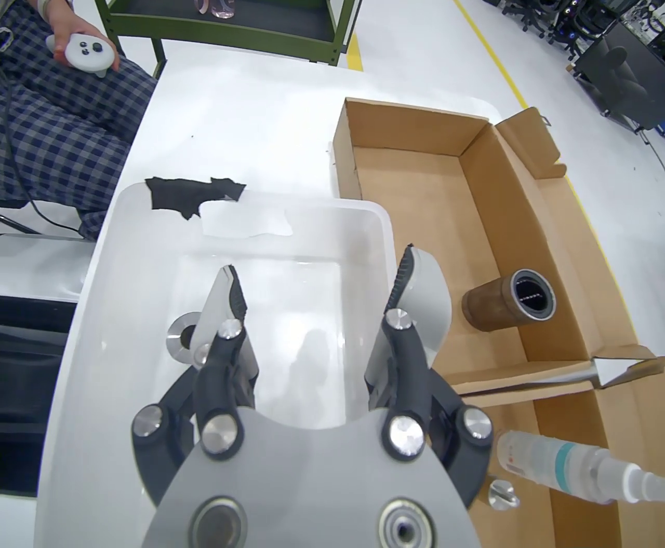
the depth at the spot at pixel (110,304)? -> 16.8 cm.
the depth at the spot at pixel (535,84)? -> 207.9 cm.
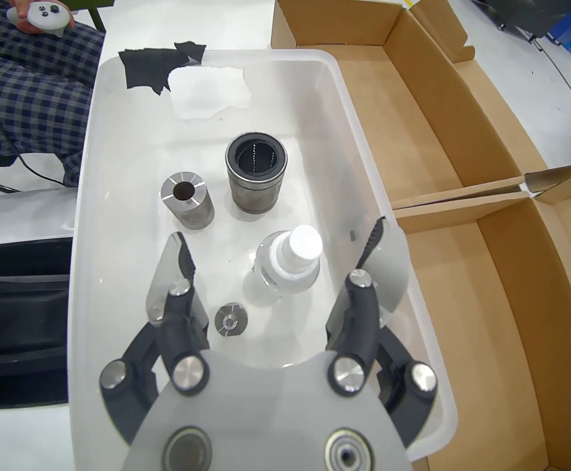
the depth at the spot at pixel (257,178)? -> 17.0 cm.
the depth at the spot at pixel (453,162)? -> 28.3 cm.
